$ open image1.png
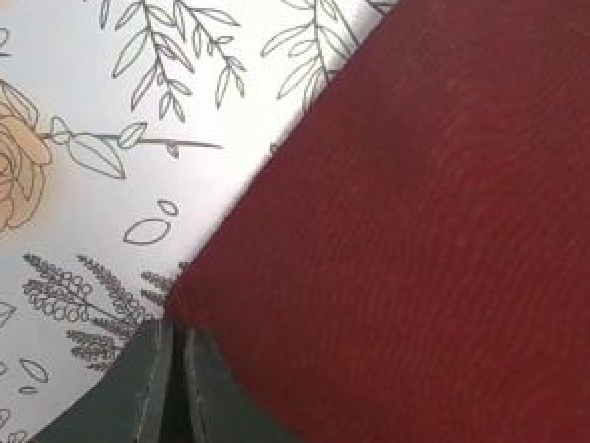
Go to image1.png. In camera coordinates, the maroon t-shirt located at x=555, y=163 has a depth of six inches.
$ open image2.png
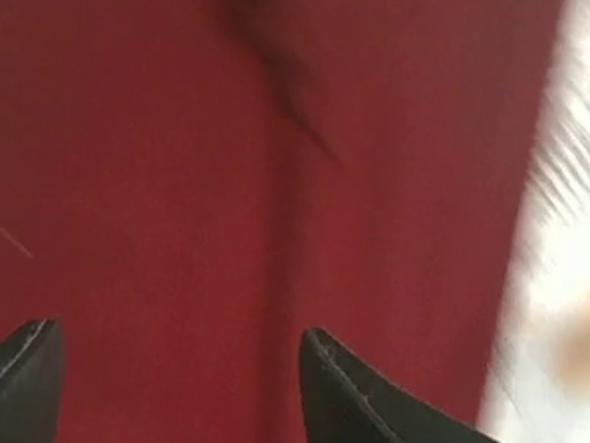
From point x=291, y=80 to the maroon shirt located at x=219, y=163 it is one inch.
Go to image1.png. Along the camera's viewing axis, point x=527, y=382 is six inches out.
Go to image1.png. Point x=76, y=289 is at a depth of six inches.
